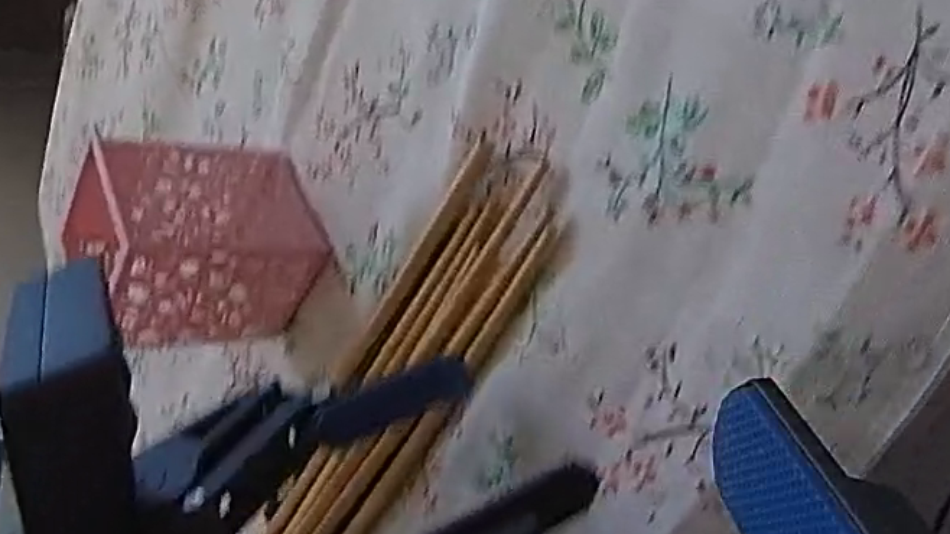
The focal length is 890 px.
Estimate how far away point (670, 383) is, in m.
0.25
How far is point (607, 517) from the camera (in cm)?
26.0
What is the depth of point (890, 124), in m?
0.20
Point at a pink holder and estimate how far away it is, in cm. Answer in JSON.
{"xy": [210, 241], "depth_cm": 37.2}
